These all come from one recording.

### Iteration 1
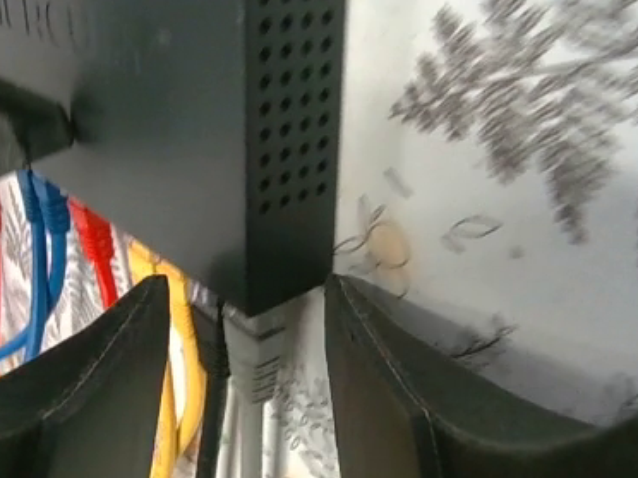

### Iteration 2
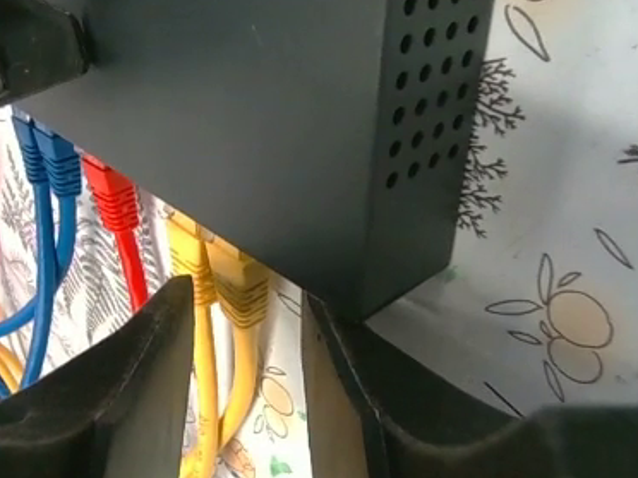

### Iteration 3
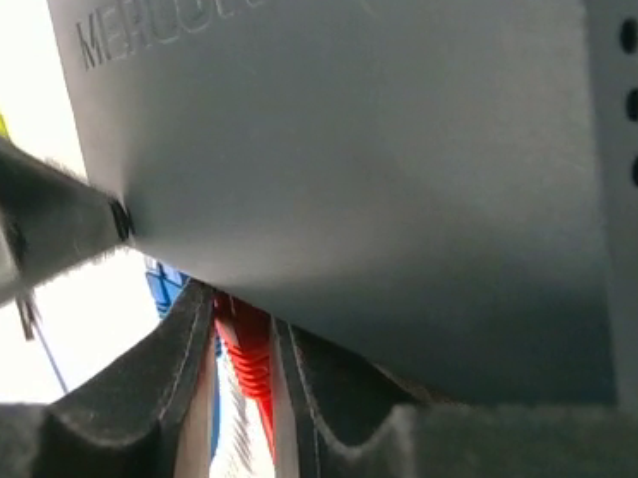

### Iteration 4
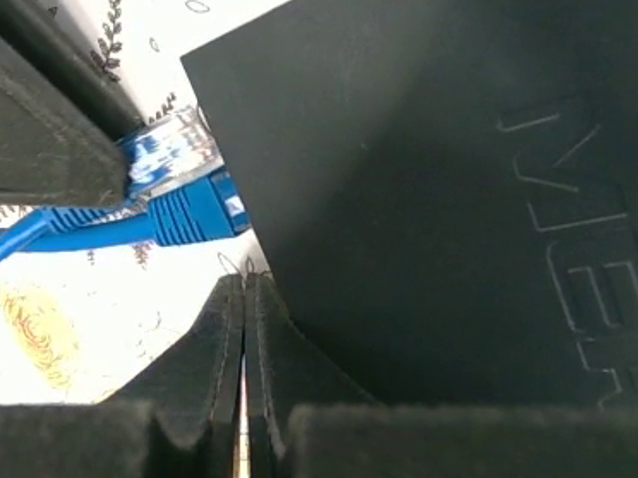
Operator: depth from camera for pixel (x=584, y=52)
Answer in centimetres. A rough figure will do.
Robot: Roughly 8 cm from the viewpoint.
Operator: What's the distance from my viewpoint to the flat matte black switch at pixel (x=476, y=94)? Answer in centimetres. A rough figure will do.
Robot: Looks like 9 cm.
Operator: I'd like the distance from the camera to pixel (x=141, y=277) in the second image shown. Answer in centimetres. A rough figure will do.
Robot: Roughly 20 cm.
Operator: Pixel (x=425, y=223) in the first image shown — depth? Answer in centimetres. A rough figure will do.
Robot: Depth: 13 cm.
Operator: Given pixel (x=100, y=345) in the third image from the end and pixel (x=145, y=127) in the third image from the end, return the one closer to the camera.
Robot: Going with pixel (x=100, y=345) in the third image from the end.
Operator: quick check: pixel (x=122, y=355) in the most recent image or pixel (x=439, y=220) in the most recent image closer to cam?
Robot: Pixel (x=439, y=220) in the most recent image, it seems.
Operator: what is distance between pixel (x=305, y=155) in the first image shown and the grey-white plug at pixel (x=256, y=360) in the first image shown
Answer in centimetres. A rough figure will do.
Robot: Close to 5 cm.
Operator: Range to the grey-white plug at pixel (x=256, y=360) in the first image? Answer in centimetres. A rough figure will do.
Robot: 16 cm from the camera.
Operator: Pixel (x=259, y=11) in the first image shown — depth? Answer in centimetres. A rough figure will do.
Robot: I'd say 11 cm.
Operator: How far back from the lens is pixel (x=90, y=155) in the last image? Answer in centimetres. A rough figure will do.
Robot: I'd estimate 13 cm.
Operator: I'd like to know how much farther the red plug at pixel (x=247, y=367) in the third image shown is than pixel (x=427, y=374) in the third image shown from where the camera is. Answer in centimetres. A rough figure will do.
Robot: Depth difference is 6 cm.
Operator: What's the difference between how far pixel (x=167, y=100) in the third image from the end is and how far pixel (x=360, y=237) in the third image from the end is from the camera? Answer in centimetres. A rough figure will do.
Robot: Just about 2 cm.
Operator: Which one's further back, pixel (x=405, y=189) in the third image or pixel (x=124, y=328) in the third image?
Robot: It would be pixel (x=124, y=328) in the third image.
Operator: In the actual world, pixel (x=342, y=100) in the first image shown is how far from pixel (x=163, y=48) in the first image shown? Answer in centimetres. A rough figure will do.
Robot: roughly 4 cm
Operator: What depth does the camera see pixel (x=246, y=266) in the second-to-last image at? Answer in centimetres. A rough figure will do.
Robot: 11 cm or so.
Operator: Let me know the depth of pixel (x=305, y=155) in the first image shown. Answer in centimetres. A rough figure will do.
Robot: 13 cm from the camera.
